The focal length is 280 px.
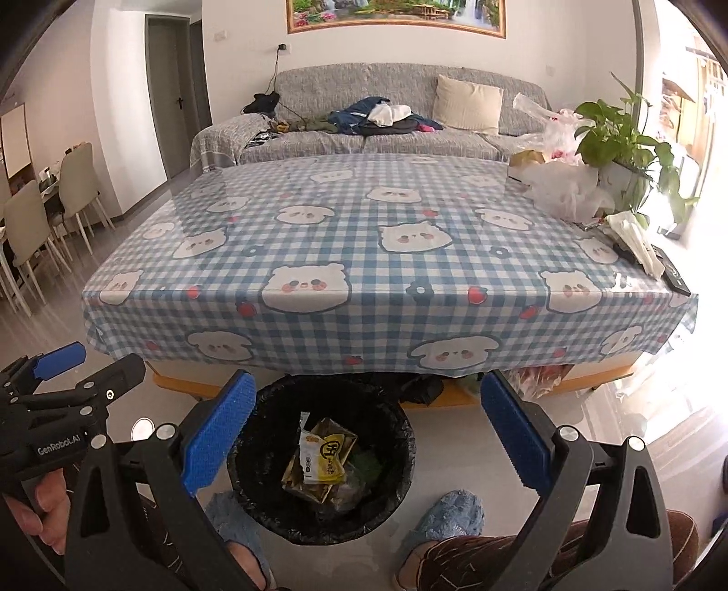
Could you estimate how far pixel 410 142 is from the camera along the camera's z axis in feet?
3.719

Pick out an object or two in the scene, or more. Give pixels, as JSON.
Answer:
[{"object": "potted plant", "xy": [623, 141]}]

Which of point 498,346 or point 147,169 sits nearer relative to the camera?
point 498,346

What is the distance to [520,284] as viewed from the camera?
304 millimetres

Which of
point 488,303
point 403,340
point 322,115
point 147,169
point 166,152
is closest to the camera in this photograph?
point 488,303

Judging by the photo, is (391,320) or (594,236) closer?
(391,320)

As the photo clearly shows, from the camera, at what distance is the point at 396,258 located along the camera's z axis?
343 millimetres

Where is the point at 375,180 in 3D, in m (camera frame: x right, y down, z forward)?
(0.010, -0.243, 0.556)

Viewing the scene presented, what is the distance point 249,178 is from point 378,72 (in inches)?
56.12

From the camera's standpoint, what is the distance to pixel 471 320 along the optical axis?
31.6cm

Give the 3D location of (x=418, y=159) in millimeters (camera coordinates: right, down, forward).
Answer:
(128, -368, 686)

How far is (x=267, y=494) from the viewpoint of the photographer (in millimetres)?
340

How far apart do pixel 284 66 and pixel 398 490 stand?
227.6 cm

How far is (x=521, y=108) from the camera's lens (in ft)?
1.468

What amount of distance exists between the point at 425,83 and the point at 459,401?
1.824m

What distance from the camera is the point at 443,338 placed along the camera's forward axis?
33.9cm

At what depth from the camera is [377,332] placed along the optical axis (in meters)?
0.333

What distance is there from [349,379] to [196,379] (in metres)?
0.362
